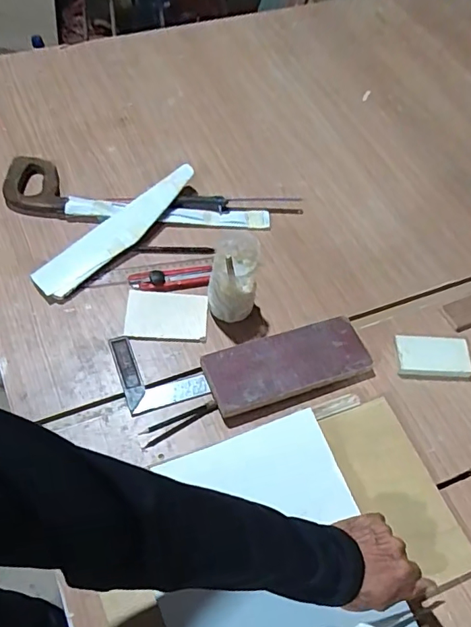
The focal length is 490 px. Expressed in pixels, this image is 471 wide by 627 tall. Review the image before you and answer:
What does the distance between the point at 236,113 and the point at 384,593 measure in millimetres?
802

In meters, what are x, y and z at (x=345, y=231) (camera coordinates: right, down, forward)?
(0.166, -0.117, 0.791)

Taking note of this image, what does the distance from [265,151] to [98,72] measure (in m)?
0.344

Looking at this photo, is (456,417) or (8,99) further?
(8,99)

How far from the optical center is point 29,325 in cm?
65.5

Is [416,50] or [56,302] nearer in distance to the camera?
[56,302]

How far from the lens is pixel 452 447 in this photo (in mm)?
610

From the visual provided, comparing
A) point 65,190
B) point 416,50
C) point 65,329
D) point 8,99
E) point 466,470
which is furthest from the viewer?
point 416,50

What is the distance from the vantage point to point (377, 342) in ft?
2.222

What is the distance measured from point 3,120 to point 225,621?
91.0cm

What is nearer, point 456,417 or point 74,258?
point 456,417

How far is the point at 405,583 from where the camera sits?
0.440 m

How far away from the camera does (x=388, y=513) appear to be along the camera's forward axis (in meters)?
0.534

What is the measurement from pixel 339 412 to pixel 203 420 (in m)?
0.168

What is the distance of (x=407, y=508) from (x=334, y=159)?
587 millimetres

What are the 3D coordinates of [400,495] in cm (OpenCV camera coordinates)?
(19.1, 21.3, 54.6)

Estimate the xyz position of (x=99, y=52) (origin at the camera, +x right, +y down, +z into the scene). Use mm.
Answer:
(-259, -476, 1009)

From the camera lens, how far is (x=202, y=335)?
66.6cm

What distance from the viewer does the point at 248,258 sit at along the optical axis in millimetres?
654

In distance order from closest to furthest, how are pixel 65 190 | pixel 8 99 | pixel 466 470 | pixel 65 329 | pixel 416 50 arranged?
pixel 466 470 < pixel 65 329 < pixel 65 190 < pixel 8 99 < pixel 416 50

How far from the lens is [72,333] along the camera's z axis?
25.75 inches

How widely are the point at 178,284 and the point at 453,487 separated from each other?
44.7 cm

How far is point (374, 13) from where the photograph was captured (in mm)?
1162
